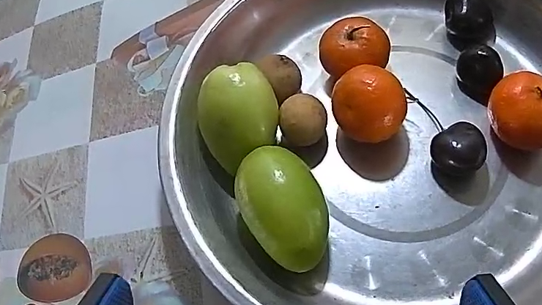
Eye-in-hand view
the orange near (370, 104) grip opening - 3.5 centimetres
